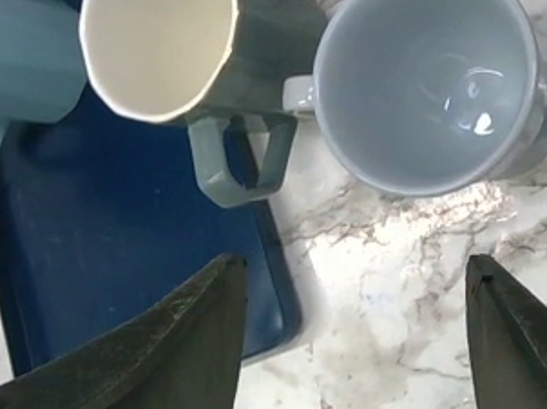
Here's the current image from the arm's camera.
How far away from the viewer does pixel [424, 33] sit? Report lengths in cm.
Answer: I'd say 27.9 cm.
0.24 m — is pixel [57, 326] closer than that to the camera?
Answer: no
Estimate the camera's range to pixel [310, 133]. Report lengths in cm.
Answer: 38.3 cm from the camera.
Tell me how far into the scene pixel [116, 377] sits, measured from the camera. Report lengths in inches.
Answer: Maybe 3.5 in.
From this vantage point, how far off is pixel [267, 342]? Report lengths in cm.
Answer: I'd say 39.4 cm.
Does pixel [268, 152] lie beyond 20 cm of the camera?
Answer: yes
